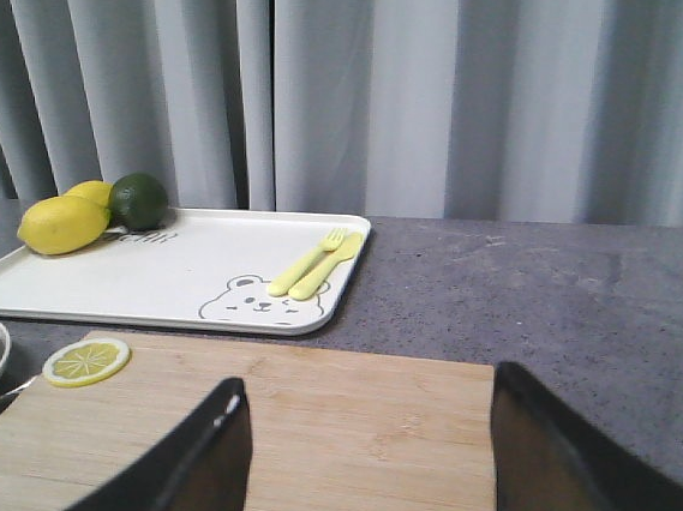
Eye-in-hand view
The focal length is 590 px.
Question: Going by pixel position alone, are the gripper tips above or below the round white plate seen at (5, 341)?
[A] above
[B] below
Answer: B

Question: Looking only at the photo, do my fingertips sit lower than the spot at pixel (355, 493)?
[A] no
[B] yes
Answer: A

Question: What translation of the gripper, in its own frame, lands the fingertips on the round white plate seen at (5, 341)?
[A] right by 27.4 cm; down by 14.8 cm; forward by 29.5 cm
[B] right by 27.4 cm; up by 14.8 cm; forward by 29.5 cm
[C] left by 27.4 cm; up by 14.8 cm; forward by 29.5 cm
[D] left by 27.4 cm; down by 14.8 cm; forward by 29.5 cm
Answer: D

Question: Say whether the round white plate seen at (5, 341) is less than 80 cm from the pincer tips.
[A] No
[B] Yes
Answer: B

